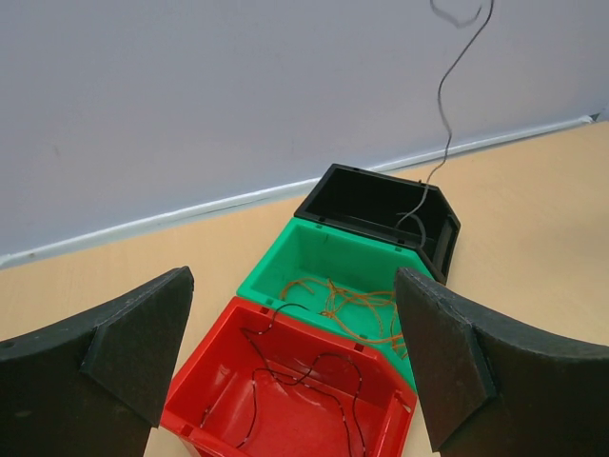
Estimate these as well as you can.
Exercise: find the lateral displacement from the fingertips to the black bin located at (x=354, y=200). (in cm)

7.0 right

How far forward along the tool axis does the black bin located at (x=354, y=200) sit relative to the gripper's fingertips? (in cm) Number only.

26.4

